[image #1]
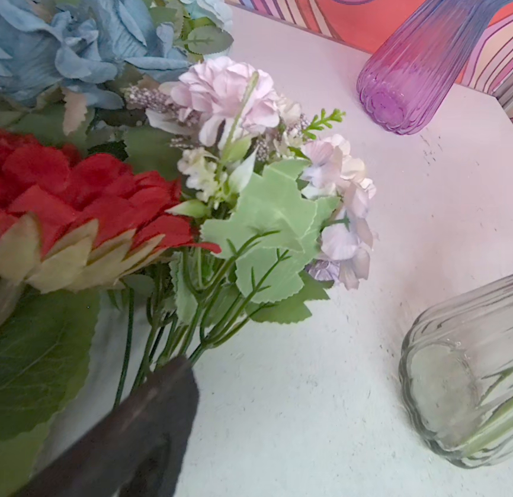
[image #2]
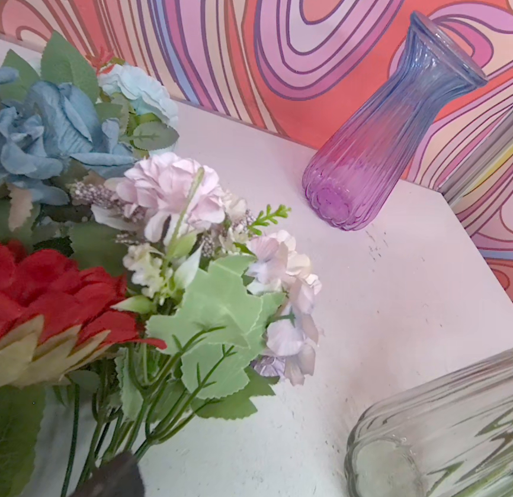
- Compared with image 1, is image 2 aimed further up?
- yes
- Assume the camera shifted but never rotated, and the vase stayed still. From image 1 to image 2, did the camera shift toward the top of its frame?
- yes
